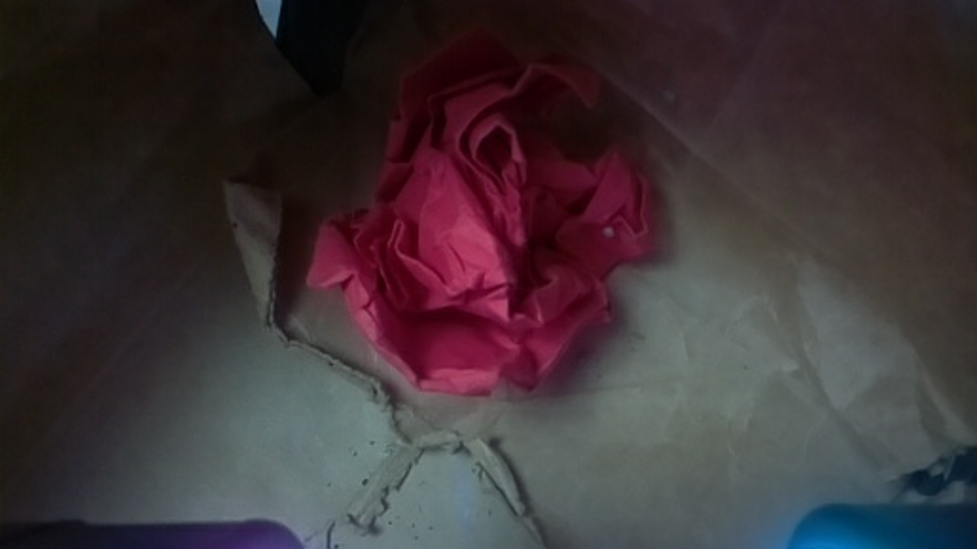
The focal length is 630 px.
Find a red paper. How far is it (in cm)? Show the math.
Pixel: (491, 239)
Opposite edges: (409, 377), (579, 68)
Size in pixels = √((579 − 409)² + (377 − 68)²) = 353 px
Real size ≈ 5.7 cm
Distance from the camera = focal length × real size / size in pixels = 630 × 5.7 / 353 = 10.2 cm
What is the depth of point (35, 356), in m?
0.135
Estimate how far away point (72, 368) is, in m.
0.139
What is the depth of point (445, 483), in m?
0.136
